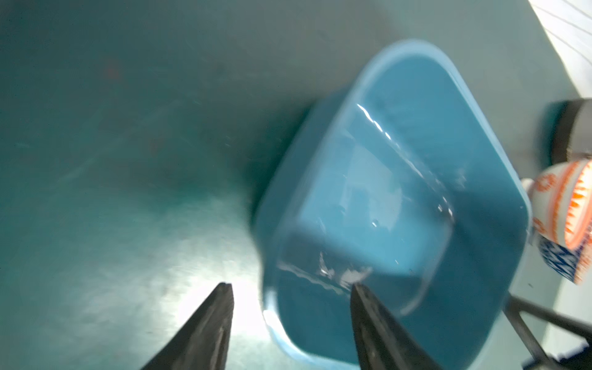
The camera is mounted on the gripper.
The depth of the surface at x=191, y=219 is 132 millimetres.
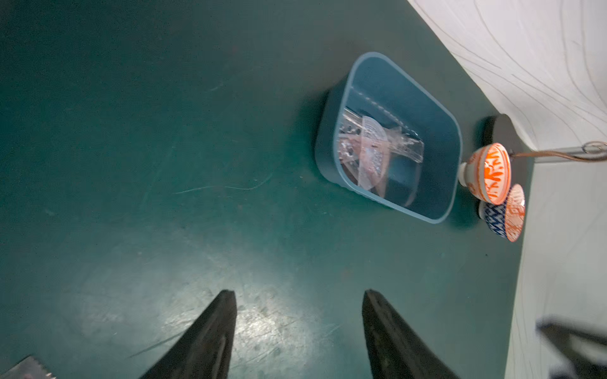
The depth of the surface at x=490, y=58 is 434 millimetres.
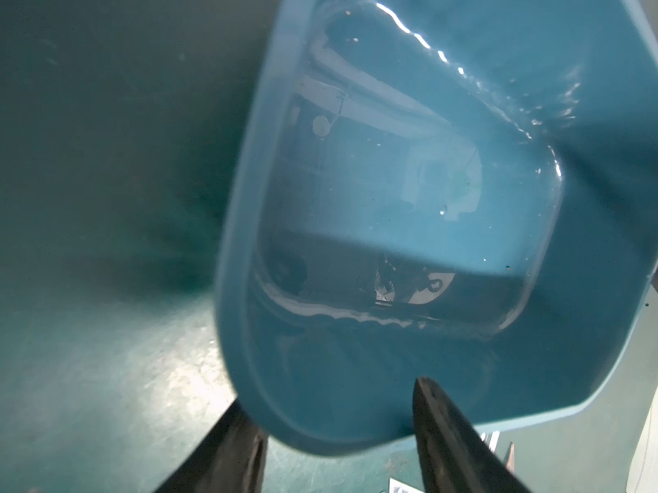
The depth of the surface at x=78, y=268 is 102 millimetres.
